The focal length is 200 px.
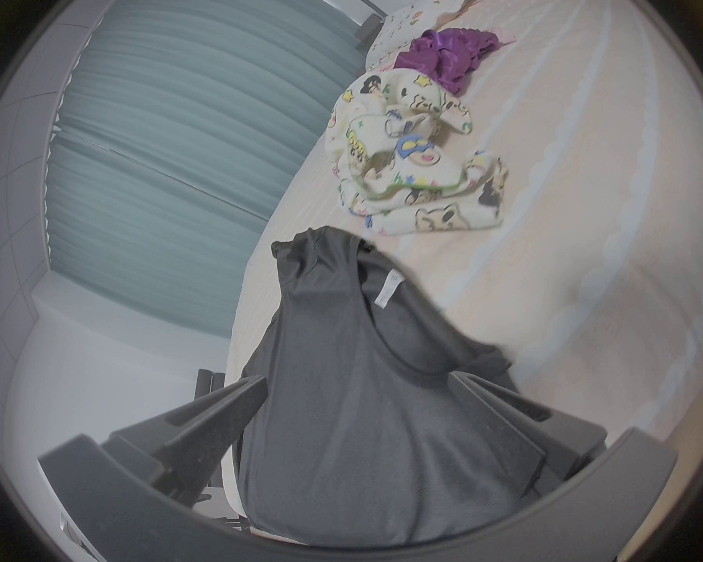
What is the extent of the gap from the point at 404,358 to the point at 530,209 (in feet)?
0.48

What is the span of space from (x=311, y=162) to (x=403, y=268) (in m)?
0.88

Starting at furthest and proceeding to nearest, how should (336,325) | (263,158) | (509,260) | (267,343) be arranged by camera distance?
(263,158), (267,343), (336,325), (509,260)

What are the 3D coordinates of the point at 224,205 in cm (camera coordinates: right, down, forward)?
(-100.8, -60.0, 134.9)

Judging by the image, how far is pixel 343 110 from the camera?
0.917 ft

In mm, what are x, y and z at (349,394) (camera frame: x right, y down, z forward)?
(-2, 110, 177)

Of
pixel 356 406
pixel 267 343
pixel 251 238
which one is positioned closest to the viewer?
pixel 356 406

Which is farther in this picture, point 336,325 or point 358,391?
point 336,325

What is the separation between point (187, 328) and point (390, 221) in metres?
2.70

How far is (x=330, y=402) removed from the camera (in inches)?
7.57

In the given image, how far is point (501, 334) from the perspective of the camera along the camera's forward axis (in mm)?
104

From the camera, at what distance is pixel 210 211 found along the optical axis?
4.405 ft

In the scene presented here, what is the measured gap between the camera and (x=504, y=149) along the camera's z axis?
0.13 meters

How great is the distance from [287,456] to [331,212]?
0.42 meters

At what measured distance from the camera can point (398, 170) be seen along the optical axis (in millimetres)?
164

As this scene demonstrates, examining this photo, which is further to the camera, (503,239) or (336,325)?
(336,325)

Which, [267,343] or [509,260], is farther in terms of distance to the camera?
[267,343]

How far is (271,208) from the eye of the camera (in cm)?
149.5

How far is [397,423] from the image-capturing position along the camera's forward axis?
0.415 feet

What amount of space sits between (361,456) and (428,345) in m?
0.11

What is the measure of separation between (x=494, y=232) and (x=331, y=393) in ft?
0.71

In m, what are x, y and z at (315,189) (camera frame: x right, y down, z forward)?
(-0.107, -0.275, 0.559)

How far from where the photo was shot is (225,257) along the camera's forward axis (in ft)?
5.32
